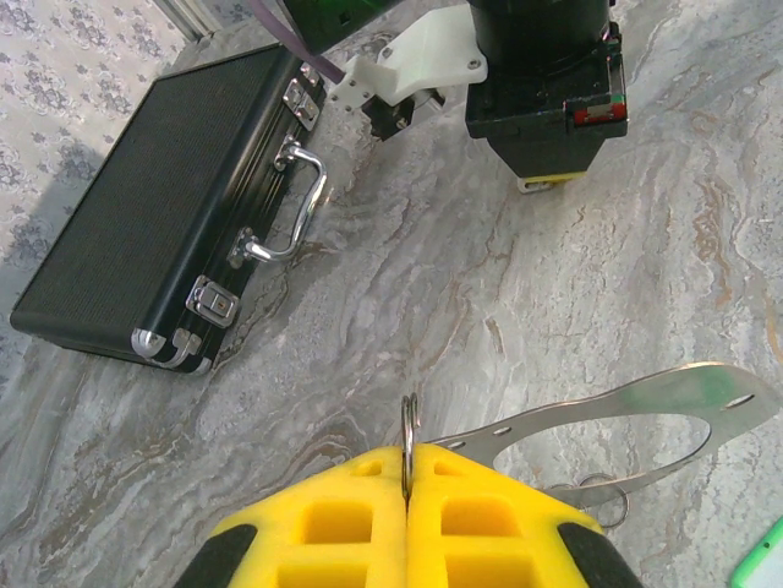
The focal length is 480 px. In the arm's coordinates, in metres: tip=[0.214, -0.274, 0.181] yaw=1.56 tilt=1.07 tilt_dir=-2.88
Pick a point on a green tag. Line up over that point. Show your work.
Green tag: at (765, 567)
Going straight down, the gripper lands at: (564, 542)
Error right in the image ≈ 0.073 m
Error up in the image ≈ -0.011 m
Image right, in the arm's axes = (cos(yaw), sin(yaw)) = (cos(1.56), sin(1.56)) = (0.011, 1.000)
Image up, in the arm's axes = (-sin(yaw), cos(yaw)) = (-1.000, 0.011)
Move = error right × image right + error up × image up = 0.073 × (0.011, 1.000) + (-0.011) × (-1.000, 0.011) = (0.012, 0.073) m
Target = tip + move = (0.214, -0.274) + (0.012, 0.073) = (0.226, -0.201) m
Distance to move = √(0.012² + 0.073²) = 0.074 m
Lined up already (within 0.02 m)? 0.074 ≥ 0.02, so no
